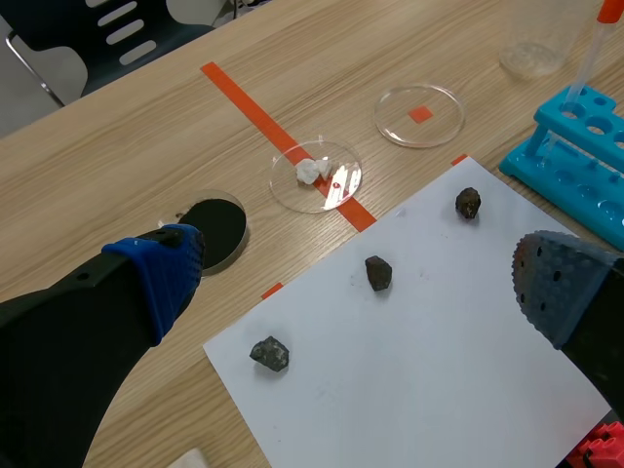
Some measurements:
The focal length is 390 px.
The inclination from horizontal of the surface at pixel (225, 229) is 5 degrees.
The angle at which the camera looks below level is 58 degrees.
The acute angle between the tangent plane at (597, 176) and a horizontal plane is 2 degrees.
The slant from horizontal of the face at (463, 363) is 0 degrees.
